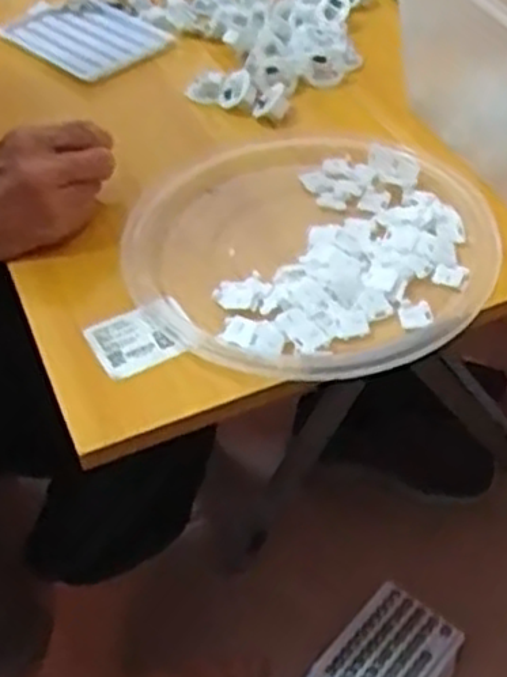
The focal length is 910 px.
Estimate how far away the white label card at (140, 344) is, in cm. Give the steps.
Edge pixels: (104, 371), (177, 339)
Real size ≈ 4.7 cm
Size in pixels = √((177 − 104)² + (371 − 339)²) = 80 px
Depth = focal length × real size ÷ size in pixels = 910 × 4.7 ÷ 80 = 53.5 cm
